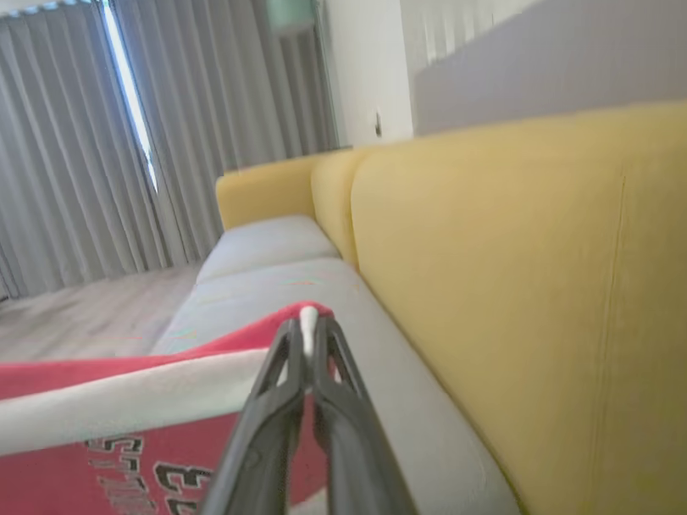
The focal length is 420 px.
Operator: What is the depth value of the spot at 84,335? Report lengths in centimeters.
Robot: 204.8 cm
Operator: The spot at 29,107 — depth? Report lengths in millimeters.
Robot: 2931 mm
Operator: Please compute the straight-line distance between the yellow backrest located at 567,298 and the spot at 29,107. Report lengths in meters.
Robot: 3.737 m
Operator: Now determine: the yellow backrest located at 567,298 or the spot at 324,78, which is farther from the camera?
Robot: the spot at 324,78
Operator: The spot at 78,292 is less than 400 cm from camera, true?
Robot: yes
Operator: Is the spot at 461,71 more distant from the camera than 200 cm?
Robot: no
